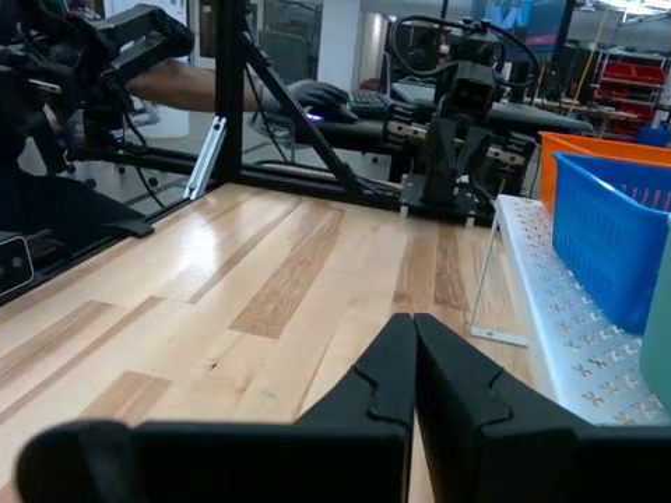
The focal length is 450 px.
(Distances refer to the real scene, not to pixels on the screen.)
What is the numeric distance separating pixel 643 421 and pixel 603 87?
4.248 meters

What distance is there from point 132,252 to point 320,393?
0.298m

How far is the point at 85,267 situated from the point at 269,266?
184 millimetres

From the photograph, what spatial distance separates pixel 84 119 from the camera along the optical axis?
828mm

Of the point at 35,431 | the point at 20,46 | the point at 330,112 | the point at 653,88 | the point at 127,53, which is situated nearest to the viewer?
the point at 35,431

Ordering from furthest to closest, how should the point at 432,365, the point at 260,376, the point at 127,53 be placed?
the point at 127,53 → the point at 260,376 → the point at 432,365

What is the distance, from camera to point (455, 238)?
2.182 feet

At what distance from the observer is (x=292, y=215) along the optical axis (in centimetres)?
68.3

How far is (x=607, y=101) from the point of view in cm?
358.8

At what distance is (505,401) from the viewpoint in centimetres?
6.2

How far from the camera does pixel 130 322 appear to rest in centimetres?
40.2

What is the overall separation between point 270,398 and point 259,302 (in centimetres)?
13.3

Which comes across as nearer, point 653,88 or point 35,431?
point 35,431

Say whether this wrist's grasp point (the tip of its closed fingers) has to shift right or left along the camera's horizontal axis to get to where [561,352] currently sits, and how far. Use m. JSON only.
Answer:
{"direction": "right", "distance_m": 0.070}

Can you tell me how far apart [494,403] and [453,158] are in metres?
0.489

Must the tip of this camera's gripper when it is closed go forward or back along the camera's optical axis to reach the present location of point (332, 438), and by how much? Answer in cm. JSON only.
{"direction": "back", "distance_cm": 7.3}

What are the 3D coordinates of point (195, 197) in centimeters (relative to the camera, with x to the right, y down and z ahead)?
(-21.1, -8.1, 70.5)

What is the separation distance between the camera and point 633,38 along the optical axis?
3.496 meters

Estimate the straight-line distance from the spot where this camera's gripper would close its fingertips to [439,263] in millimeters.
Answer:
486

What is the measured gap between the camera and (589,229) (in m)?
0.213

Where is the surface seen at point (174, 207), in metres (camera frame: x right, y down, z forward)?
(-0.227, -0.062, 0.663)

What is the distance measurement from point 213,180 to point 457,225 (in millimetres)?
410

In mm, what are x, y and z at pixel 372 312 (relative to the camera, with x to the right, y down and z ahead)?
(38, 61, 453)

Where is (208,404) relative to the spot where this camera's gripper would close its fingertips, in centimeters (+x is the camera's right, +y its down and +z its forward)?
(-10.6, 8.7, 21.4)

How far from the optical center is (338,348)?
39.4 cm

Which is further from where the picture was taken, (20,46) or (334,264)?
(20,46)

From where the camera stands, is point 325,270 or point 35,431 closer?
point 35,431
